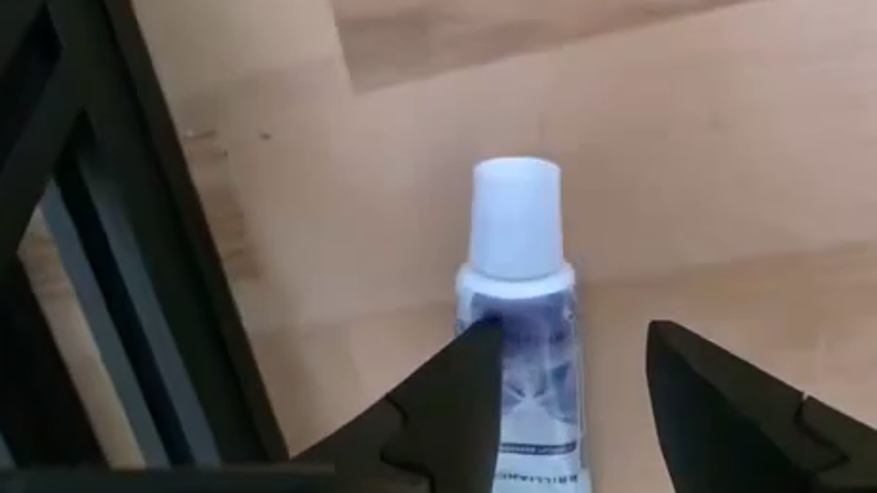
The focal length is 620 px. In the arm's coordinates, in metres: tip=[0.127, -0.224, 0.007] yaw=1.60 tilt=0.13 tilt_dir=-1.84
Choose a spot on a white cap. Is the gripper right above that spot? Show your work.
White cap: at (514, 204)
Spot straight below the gripper: (582, 323)
Gap right in the picture ≈ -0.014 m
Gap up in the picture ≈ 0.023 m
Picture right, in the arm's axes = (cos(yaw), sin(yaw)) = (cos(1.60), sin(1.60)) = (-0.029, 1.000)
Picture up, in the arm's axes = (-sin(yaw), cos(yaw)) = (-1.000, -0.029)
Move = gap right × picture right + gap up × picture up = -0.014 × (-0.029, 1.000) + 0.023 × (-1.000, -0.029) = (-0.023, -0.015) m
Target = tip + move = (0.127, -0.224) + (-0.023, -0.015) = (0.104, -0.239) m
Length of the move = √((-0.023)² + (-0.015)²) = 0.027 m
Lined up (within 0.02 m)? 0.027 ≥ 0.02, so no
